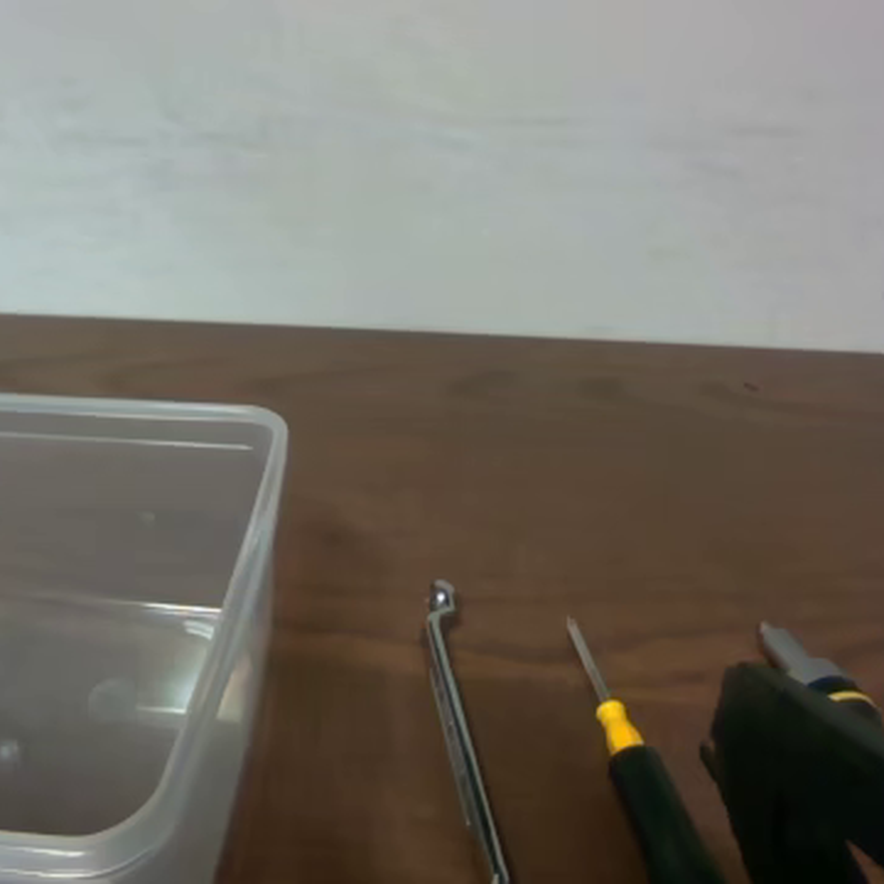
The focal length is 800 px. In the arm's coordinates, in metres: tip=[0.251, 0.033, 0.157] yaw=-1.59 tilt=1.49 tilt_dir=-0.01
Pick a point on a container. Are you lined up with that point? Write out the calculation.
Container: at (50, 519)
Spot straight below the gripper: below the picture
Gap right in the picture ≈ -0.125 m
Gap up in the picture ≈ 0.218 m
Picture right, in the arm's axes = (cos(yaw), sin(yaw)) = (cos(-1.59), sin(-1.59)) = (-0.019, -1.000)
Picture up, in the arm's axes = (-sin(yaw), cos(yaw)) = (1.000, -0.019)
Move = gap right × picture right + gap up × picture up = -0.125 × (-0.019, -1.000) + 0.218 × (1.000, -0.019) = (0.220, 0.121) m
Goal = tip + move = (0.251, 0.033) + (0.220, 0.121) = (0.471, 0.154) m
Distance to move = √(0.220² + 0.121²) = 0.251 m
Lined up (within 0.02 m)? 0.251 ≥ 0.02, so no
